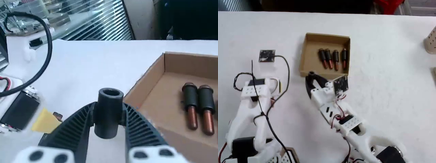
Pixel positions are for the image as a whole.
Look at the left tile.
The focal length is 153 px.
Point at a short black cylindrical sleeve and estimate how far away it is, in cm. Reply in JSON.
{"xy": [109, 119], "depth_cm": 11.4}
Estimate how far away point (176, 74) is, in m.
0.279
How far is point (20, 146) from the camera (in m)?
0.246
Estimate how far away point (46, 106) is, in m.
0.307
